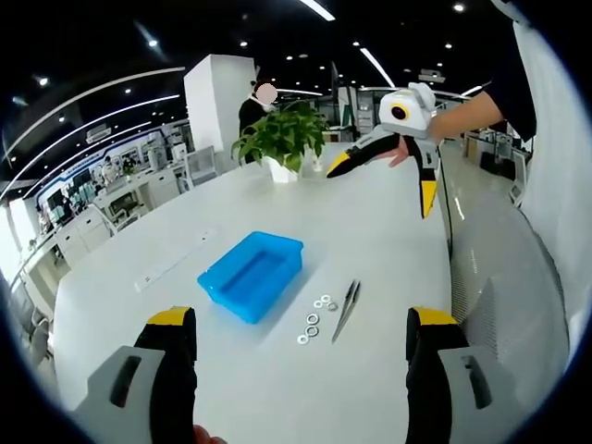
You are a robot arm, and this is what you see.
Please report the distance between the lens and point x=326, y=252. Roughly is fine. around 40 cm
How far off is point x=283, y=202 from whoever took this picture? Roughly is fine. around 65 cm
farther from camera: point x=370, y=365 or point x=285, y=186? point x=285, y=186
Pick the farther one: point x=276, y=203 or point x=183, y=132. point x=183, y=132
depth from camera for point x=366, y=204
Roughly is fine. around 56 cm
